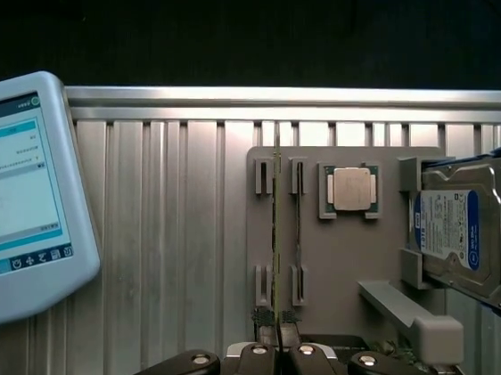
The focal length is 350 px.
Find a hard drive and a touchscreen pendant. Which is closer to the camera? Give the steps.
Hard drive: at (460, 231), depth: about 27.1 cm
Touchscreen pendant: at (20, 191), depth: about 33.7 cm
Compare the depths: 27.1 < 33.7
Closer: hard drive
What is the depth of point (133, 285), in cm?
37.1
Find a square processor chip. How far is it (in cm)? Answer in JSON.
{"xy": [350, 188], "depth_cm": 35.3}
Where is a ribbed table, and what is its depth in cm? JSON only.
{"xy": [169, 234], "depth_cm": 37.3}
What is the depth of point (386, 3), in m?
1.25
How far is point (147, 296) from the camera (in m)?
0.37
